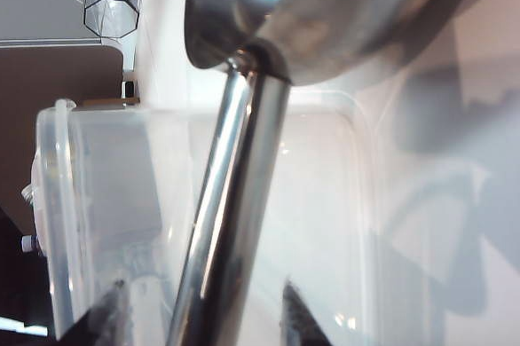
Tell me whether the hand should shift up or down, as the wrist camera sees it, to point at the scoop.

up

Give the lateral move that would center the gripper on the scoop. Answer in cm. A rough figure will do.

3 to the right

